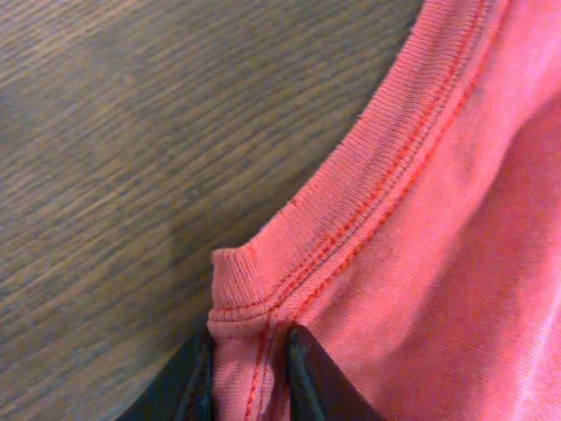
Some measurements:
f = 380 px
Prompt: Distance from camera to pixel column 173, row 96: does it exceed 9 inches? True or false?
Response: False.

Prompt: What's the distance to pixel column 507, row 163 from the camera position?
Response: 0.107 meters.

